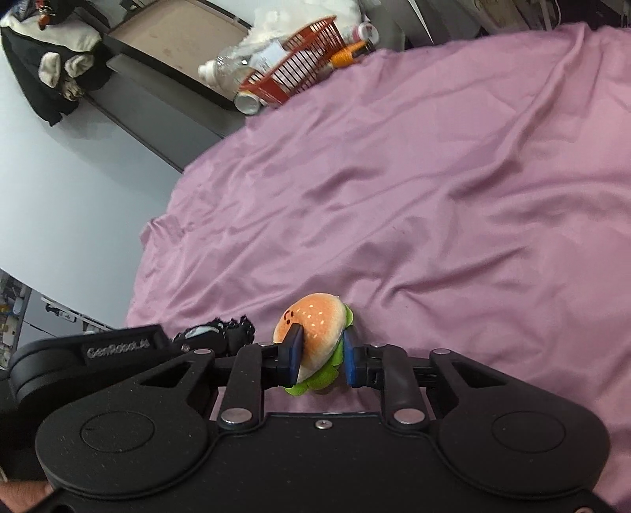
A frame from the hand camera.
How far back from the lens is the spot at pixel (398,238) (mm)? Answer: 181 millimetres
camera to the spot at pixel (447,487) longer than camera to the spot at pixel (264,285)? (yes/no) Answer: no
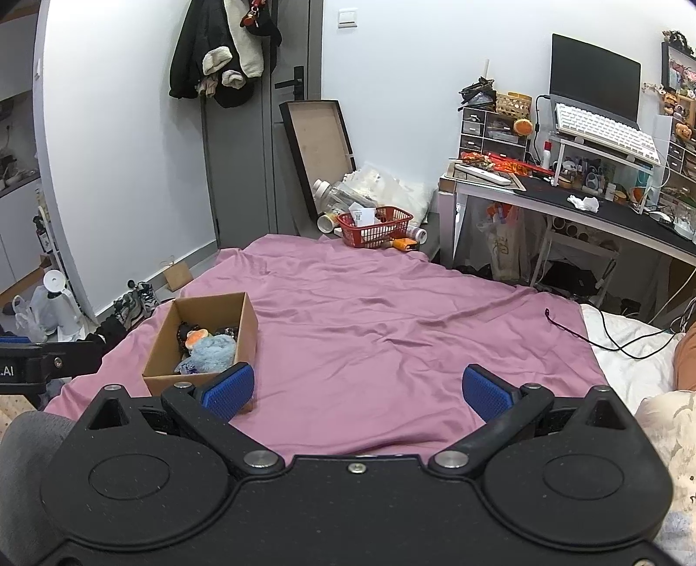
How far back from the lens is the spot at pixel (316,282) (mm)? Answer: 745 millimetres
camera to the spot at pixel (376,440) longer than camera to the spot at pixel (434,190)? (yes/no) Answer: no
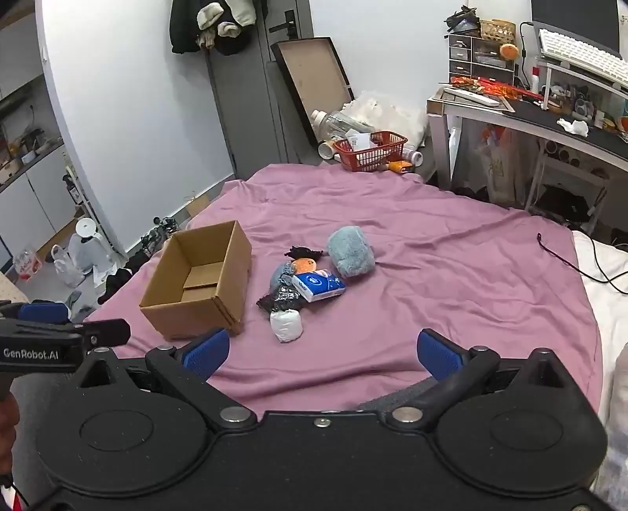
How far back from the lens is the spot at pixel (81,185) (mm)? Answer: 1144 millimetres
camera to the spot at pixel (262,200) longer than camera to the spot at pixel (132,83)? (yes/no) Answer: no
